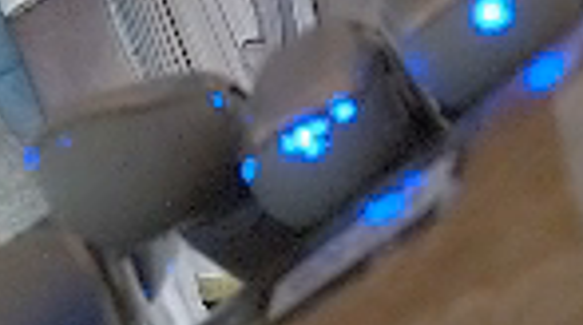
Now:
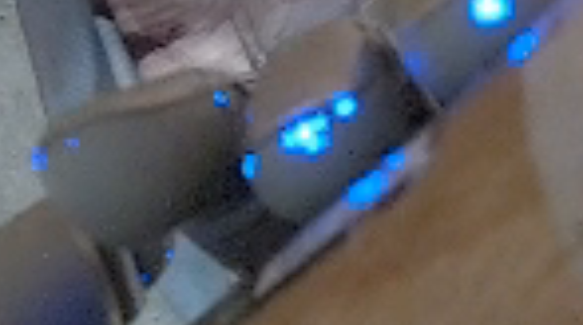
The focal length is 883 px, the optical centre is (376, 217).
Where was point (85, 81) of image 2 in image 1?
out of view
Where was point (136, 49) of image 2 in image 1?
out of view
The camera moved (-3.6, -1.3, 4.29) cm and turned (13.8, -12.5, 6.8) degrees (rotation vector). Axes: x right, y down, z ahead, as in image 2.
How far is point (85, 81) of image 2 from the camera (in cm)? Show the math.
Match in image 1: out of view, so can't triangulate
Estimated depth ≈ 84.7 cm
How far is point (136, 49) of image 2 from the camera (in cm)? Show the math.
Match in image 1: out of view, so can't triangulate
Estimated depth ≈ 82.8 cm
